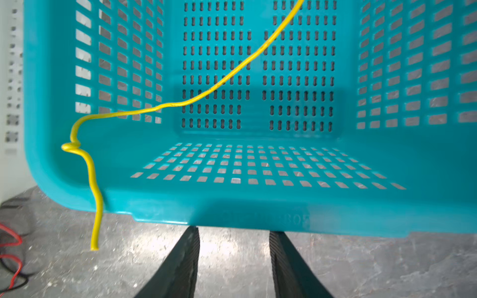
Tell me the horizontal and vertical moves to align the end effector with the teal basket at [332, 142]. Use millimetres. Count right and down as positive. -> [+105, -9]
Along the gripper's forward direction, how far do the fingertips have left to the teal basket (millimetres)? -> 102
